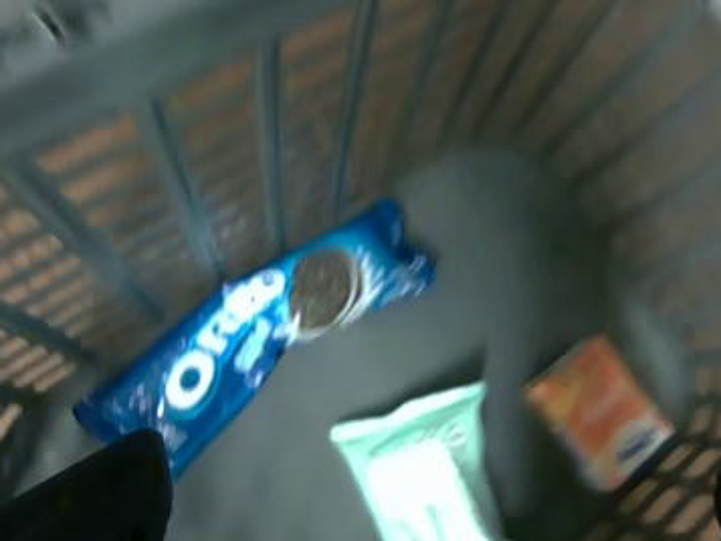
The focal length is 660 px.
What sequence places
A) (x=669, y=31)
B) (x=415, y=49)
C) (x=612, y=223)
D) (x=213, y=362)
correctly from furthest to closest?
(x=612, y=223), (x=213, y=362), (x=669, y=31), (x=415, y=49)

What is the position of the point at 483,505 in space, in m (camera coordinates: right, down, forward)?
(0.070, 0.132, 0.368)

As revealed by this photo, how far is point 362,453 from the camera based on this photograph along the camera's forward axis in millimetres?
369

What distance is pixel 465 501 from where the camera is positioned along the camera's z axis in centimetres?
35.3

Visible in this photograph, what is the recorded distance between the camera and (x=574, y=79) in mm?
334

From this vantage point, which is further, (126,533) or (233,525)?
(233,525)

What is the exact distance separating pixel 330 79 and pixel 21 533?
0.182 metres

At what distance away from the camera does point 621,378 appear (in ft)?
1.253

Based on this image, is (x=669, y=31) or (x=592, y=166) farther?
(x=592, y=166)

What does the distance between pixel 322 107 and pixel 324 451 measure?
0.210 m

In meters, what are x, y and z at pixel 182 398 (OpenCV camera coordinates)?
(-0.090, 0.066, 0.358)

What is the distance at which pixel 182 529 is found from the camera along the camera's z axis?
36.3cm

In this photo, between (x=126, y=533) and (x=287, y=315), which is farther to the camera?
(x=287, y=315)

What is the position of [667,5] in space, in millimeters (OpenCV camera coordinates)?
(132, -114, 262)

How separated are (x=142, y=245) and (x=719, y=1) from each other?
249mm

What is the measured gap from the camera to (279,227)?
33.1 cm

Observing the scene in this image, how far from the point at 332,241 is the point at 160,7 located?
0.747 feet

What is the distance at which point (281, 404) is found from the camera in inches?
15.03

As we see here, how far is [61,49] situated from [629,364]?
358 millimetres

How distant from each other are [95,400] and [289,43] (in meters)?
0.237

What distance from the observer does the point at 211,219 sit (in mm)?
273

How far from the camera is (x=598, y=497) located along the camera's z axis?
1.228 ft

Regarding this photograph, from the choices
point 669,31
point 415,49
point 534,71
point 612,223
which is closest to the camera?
point 415,49
